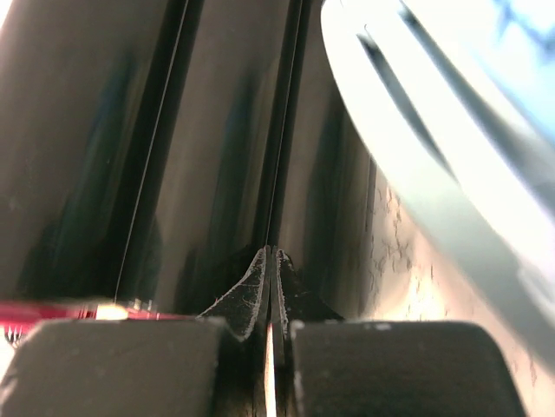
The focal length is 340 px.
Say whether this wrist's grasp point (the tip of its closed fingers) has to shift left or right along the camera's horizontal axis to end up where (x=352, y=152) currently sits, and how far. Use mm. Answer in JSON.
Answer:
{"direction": "right", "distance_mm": 40}

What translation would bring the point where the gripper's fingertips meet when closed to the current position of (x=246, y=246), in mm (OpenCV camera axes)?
(-10, -5, -8)

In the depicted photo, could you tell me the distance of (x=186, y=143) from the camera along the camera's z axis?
13.5 cm

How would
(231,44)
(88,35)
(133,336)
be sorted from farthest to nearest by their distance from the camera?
1. (231,44)
2. (88,35)
3. (133,336)

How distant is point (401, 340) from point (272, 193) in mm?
124

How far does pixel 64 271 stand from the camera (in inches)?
4.49

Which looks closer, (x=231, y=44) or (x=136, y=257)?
(x=136, y=257)

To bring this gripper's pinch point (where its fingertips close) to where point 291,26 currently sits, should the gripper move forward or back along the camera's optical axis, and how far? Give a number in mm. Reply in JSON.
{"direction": "forward", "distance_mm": 20}

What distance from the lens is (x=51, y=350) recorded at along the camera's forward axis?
0.03 metres

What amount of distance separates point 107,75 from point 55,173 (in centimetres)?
4.3

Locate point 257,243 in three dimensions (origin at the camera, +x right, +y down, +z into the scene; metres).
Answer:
(-0.008, 0.015, 0.145)

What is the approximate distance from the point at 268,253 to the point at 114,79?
0.09m

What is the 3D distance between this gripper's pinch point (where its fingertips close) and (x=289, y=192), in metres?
0.03

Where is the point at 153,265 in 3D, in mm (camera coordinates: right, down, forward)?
(-45, 21, 124)

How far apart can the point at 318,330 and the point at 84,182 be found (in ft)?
0.37

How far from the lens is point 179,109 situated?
138 mm

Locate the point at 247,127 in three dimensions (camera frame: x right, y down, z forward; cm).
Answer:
(-1.2, -3.5, 14.7)

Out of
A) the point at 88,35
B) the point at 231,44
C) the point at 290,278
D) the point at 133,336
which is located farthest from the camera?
the point at 231,44

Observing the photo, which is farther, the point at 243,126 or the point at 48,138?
the point at 243,126

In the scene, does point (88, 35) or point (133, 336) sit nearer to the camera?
point (133, 336)

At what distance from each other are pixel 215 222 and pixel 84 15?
95 mm

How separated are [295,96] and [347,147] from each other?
1.40 inches

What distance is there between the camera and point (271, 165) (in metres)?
0.15

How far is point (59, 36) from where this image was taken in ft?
0.41

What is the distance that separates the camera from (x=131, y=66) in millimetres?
134

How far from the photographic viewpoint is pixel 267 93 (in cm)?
15.6

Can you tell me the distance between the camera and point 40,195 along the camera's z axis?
4.44 inches
